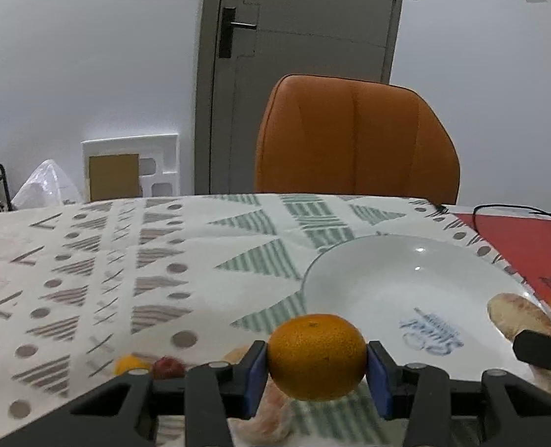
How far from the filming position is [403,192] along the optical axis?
2.662ft

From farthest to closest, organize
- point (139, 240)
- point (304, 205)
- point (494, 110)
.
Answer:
point (494, 110)
point (304, 205)
point (139, 240)

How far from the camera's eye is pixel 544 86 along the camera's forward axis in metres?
0.768

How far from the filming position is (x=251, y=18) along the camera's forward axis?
4.713ft

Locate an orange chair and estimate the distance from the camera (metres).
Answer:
[357, 141], 0.787 metres

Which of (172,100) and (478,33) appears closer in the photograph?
(478,33)

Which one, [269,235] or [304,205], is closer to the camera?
[269,235]

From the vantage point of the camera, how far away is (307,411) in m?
0.204

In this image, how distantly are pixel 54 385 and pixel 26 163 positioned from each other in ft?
5.684

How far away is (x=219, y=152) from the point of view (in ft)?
5.495

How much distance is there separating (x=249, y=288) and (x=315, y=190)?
450mm

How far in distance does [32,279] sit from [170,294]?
0.502 ft

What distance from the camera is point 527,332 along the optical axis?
0.162 m

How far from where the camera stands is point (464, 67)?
1112 mm

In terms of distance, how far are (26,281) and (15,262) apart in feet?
0.171

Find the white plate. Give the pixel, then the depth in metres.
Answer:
(372, 274), 0.314 metres

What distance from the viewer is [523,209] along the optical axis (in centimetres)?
59.3

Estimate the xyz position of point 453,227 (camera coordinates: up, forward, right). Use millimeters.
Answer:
(-2, 437, 230)

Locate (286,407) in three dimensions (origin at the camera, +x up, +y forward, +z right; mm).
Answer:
(-105, 191, 5)
